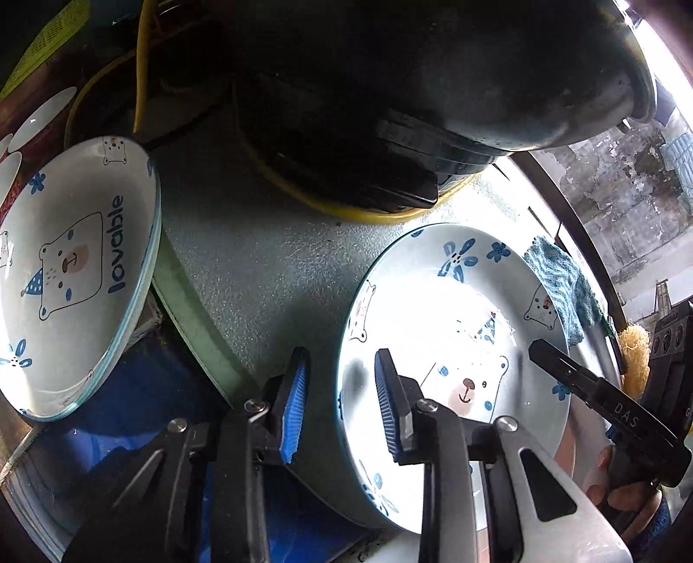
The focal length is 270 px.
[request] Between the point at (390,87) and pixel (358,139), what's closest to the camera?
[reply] the point at (390,87)
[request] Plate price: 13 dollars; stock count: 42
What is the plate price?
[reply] The plate price is 13 dollars.
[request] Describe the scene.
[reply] Two white plates with blue rims, cartoon bears and blue flowers are in view, one on a grey surface and one to the left. A large black rounded object stands behind them, and black gripper jaws reach in from the bottom. On the right, a hand holds another black gripper marked DAS near a blue cloth.
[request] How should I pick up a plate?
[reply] Grip it gently but firmly by the rim and keep it level so it doesn't slip or chip.
